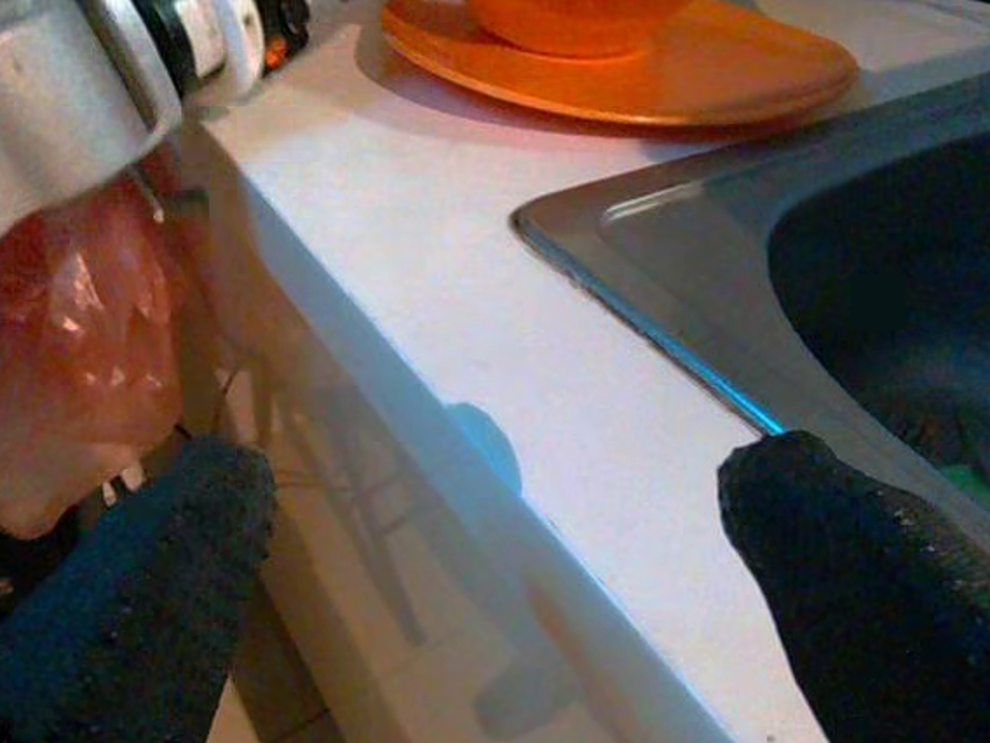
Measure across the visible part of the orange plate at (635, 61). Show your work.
True span ≈ 20.9 cm
Edges: (406, 57), (857, 66)
Span in pixels = √((857 − 406)² + (66 − 57)²) = 451 px
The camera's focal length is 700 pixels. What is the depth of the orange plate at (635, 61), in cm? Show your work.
Distance from the camera = focal length × true span / span in pixels = 700 × 20.9 / 451 = 32.4 cm
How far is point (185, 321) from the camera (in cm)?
47.8
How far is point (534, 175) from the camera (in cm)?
27.0
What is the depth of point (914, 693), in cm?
6.6
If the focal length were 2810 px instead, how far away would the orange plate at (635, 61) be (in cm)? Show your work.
Distance from the camera = focal length × true span / span in pixels = 2810 × 20.9 / 451 = 130.2 cm
